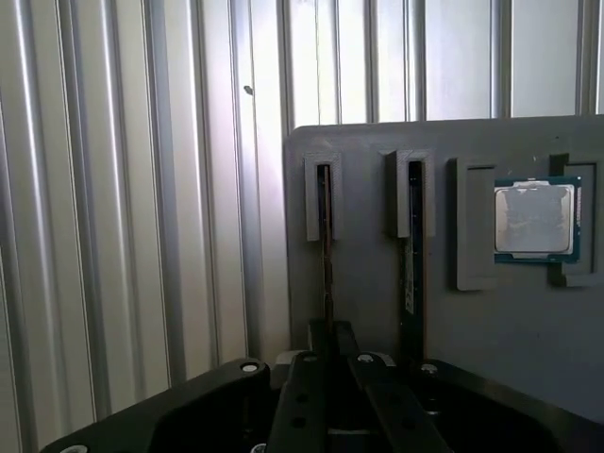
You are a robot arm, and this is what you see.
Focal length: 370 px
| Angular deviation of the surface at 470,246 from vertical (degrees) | 89 degrees |
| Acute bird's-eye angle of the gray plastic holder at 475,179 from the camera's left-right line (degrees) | 89 degrees |
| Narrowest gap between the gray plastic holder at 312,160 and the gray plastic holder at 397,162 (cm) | 1.9 cm |
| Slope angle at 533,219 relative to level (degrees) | 10 degrees |
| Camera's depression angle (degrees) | 86 degrees |
